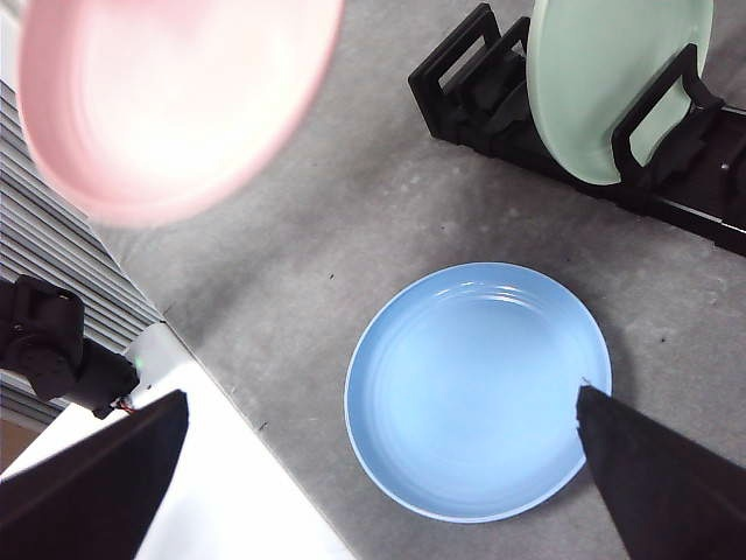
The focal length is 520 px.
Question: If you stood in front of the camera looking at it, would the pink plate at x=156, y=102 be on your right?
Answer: yes

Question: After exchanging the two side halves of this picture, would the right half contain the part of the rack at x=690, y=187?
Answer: no

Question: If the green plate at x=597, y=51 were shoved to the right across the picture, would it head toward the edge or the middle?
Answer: the edge

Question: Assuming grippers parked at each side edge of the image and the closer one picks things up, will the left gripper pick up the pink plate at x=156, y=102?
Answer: yes

